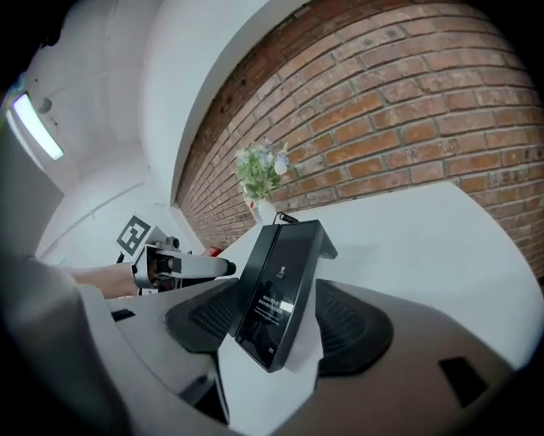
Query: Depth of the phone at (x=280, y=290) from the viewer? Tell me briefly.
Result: 14.3 centimetres.
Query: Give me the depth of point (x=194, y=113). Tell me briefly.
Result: It's about 50.0 centimetres away.
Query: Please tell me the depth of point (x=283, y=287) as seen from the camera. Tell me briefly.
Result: It's 14.4 centimetres away.
